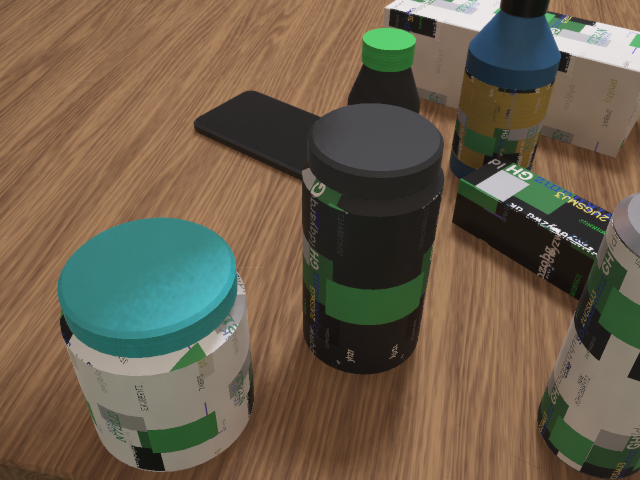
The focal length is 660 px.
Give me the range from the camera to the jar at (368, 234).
28.4cm

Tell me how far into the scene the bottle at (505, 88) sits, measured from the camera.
43.0cm

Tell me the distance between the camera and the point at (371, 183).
26.9cm

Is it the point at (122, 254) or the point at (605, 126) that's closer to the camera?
the point at (122, 254)

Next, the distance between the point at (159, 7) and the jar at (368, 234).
55.5cm

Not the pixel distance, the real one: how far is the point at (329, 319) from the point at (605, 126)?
30.5cm

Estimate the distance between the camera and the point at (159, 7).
73.5cm

